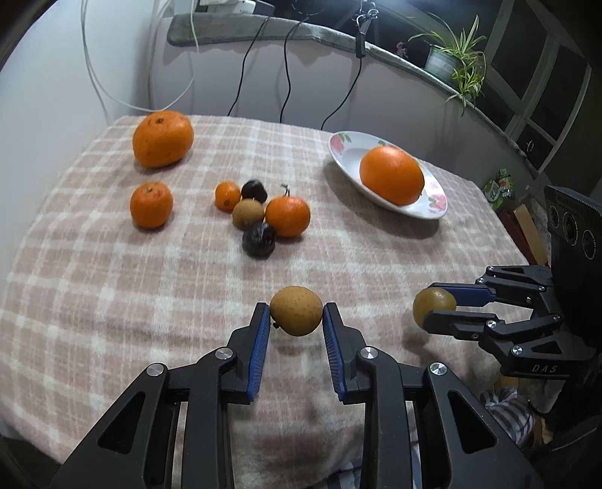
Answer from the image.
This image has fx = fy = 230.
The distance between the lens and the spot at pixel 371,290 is 0.182 m.
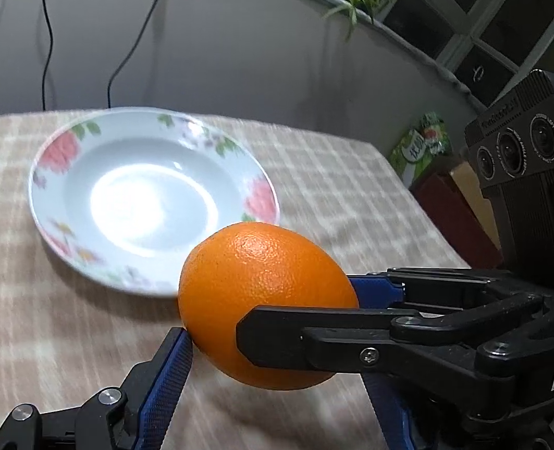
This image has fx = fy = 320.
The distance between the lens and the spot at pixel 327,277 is 0.112 m.
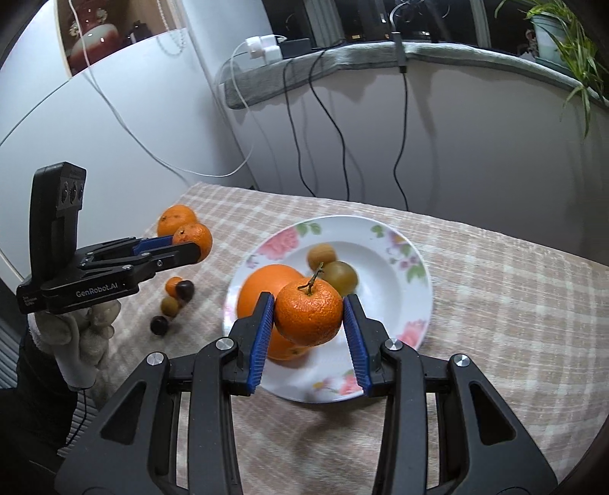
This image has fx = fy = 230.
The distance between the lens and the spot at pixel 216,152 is 0.552 m.
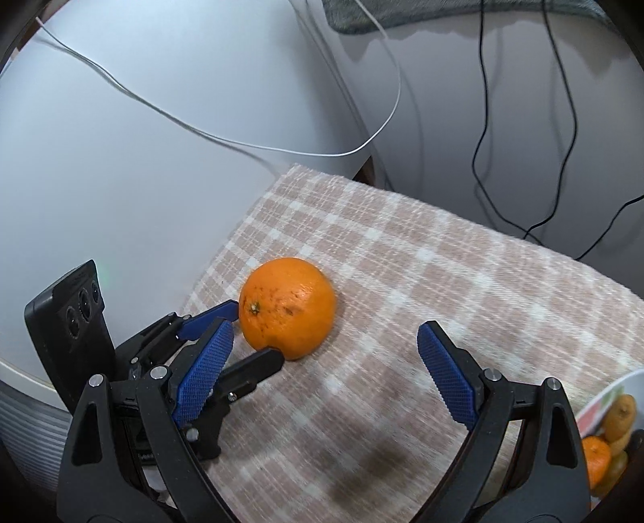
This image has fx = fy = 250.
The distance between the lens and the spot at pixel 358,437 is 0.125 m.
